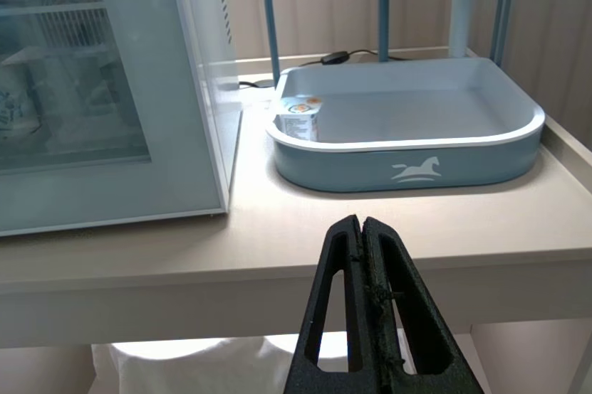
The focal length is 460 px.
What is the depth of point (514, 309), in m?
0.489
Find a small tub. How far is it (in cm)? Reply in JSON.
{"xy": [430, 123], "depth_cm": 69.5}
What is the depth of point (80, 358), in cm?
91.6
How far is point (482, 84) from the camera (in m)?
0.764
